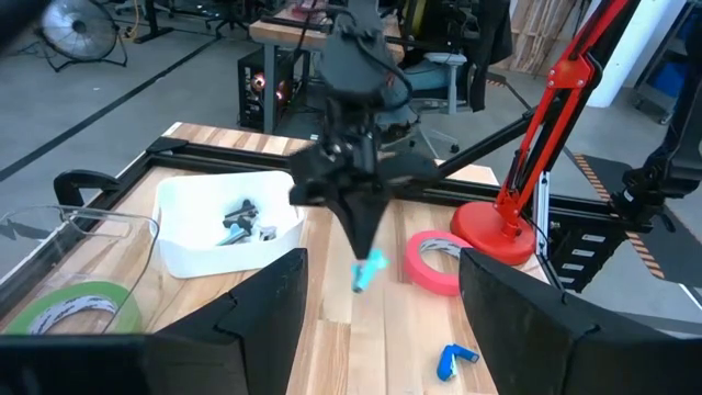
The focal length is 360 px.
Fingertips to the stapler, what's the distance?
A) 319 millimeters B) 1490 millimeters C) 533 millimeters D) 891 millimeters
A
